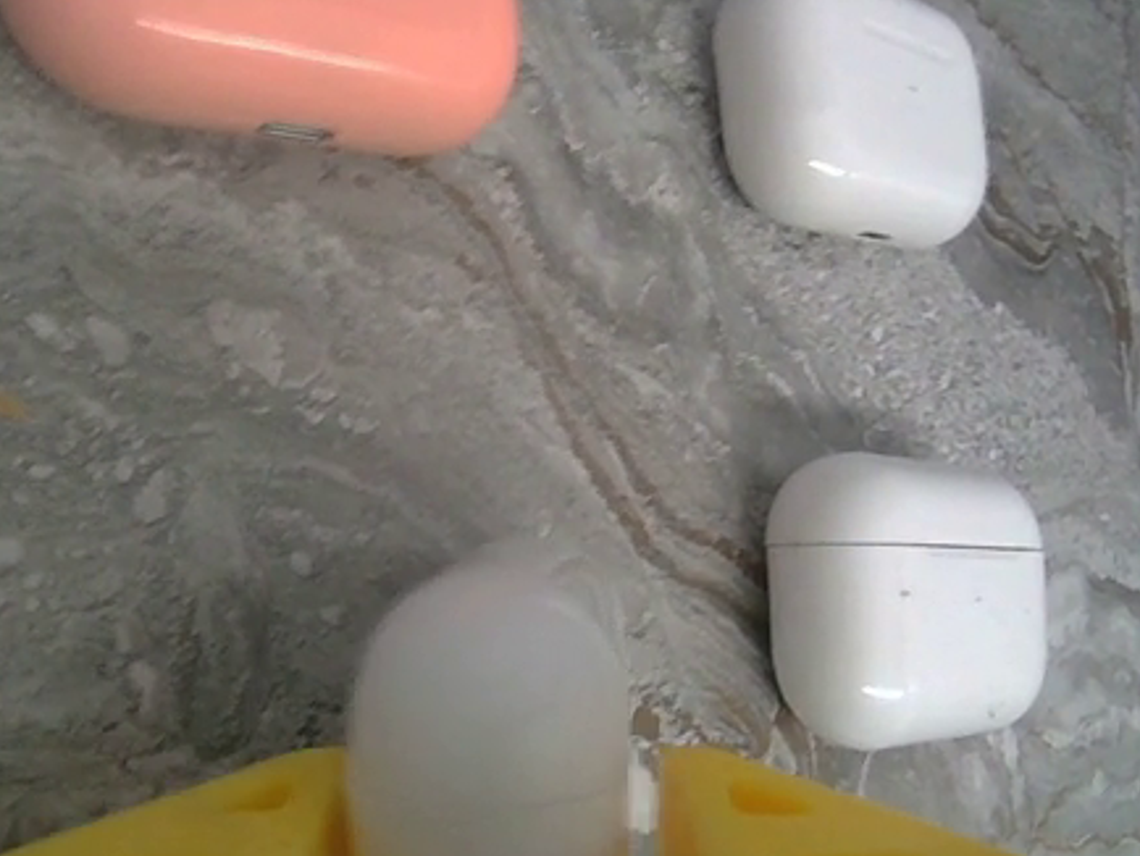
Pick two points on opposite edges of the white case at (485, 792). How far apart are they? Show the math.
Actual span ≈ 2.1 cm
Endpoints: (348, 792), (626, 792)
Span in pixels = 626 − 348 = 278 px
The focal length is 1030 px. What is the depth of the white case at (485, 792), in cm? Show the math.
Depth = focal length × actual span / span in pixels = 1030 × 2.1 / 278 = 7.8 cm
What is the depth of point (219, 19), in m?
0.098
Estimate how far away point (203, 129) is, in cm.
11.0
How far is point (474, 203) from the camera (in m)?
0.140
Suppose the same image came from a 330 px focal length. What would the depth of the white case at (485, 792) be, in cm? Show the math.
Depth = focal length × actual span / span in pixels = 330 × 2.1 / 278 = 2.5 cm
